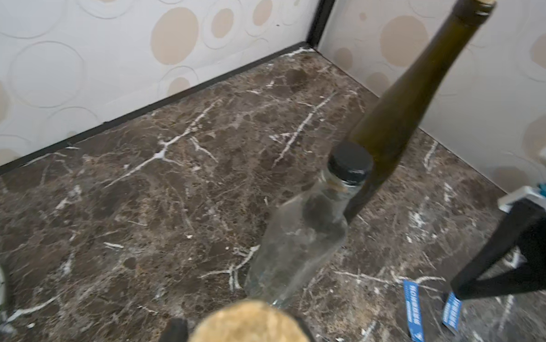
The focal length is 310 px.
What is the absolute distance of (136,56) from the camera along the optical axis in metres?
0.51

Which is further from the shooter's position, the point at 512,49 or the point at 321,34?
the point at 321,34

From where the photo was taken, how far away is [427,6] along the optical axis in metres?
0.67

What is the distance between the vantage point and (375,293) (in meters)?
0.47

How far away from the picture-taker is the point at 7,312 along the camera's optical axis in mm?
325

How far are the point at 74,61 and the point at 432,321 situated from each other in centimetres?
62.9

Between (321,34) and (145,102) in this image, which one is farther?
(321,34)

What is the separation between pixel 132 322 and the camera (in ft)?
1.17

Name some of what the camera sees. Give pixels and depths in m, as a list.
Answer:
- green bottle [411, 84]: 0.330 m

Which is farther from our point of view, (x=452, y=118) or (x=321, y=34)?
(x=321, y=34)

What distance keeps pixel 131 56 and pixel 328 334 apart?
1.644ft

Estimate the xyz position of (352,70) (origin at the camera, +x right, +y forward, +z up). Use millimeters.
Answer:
(204, 840, 252)

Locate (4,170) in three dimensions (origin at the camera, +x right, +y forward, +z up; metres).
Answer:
(-0.412, 0.422, 0.000)

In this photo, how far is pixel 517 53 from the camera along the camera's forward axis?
2.007ft

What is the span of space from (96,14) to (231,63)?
0.32 m

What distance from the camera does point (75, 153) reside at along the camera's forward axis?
0.46 meters

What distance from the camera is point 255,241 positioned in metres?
0.46

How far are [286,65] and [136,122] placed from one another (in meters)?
0.38
